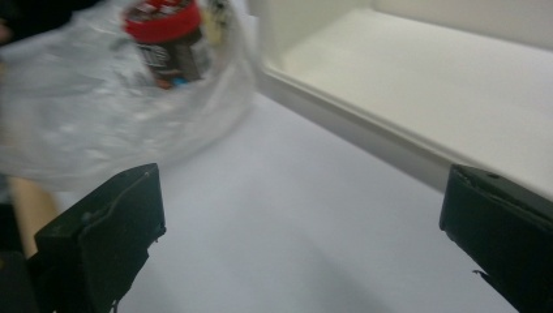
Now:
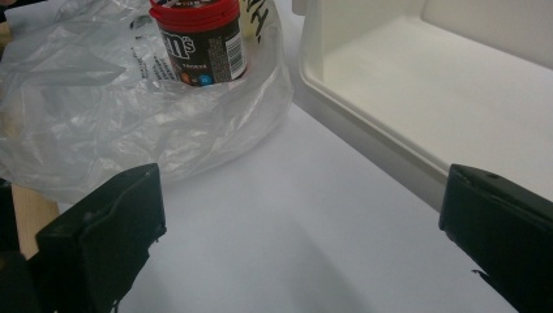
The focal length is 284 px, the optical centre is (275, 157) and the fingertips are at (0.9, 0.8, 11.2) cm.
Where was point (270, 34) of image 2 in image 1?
[230, 35]
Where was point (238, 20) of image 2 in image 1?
[200, 26]
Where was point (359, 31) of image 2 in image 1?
[316, 26]
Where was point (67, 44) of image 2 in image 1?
[53, 66]
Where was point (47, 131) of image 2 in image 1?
[41, 138]
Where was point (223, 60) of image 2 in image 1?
[190, 62]
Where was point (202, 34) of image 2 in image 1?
[170, 42]
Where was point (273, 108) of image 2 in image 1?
[236, 96]
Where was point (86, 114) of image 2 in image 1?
[74, 120]
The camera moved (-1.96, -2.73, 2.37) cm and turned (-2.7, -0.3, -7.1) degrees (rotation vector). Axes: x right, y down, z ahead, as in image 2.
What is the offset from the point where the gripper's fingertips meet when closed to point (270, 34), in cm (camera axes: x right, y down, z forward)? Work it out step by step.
Same point in image 1: (230, 35)
Lens distortion: small
Without the rotation = (230, 35) rotated by (2.7, 0.3, 7.1) degrees = (247, 14)
Disparity in x = 247 − 270 = -23 px
Pixels from centre = 247 − 275 = -28 px
Depth = (focal length × move right − pixels from centre × move ahead) / disparity = (284 × (-1.96) − (-28) × 2.37) / (-23) = (-556.64 − (-66.36)) / (-23) = -490.28 / (-23) = 21.3 cm
Right of the camera = (x − centre x) × depth / focal length = (270 − 275) × 21.3 / 284 = -0.4 cm
Down from the camera = (y − centre y) × depth / focal length = (34 − 157) × 21.3 / 284 = -9.2 cm
From the fingertips = (right, down, depth) − fingertips = (-0.4, -9.2, 21.3) − (0.9, 0.8, 11.2) = (-1.3, -10.0, 10.1) cm
Between the fingers? no
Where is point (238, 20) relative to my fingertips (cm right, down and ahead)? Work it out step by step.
Same point in image 1: (200, 26)
Lens distortion: small
Without the rotation = (200, 26) rotated by (2.7, 0.3, 7.1) degrees = (218, 1)
Disparity in x = 218 − 238 = -20 px
Pixels from centre = 218 − 275 = -57 px
Depth = (focal length × move right − pixels from centre × move ahead) / disparity = (284 × (-1.96) − (-57) × 2.37) / (-20) = (-556.64 − (-135.09)) / (-20) = -421.55 / (-20) = 21.1 cm
Right of the camera = (x − centre x) × depth / focal length = (238 − 275) × 21.1 / 284 = -2.7 cm
Down from the camera = (y − centre y) × depth / focal length = (20 − 157) × 21.1 / 284 = -10.2 cm
From the fingertips = (right, down, depth) − fingertips = (-2.7, -10.2, 21.1) − (0.9, 0.8, 11.2) = (-3.6, -11.0, 9.9) cm
Between the fingers? no
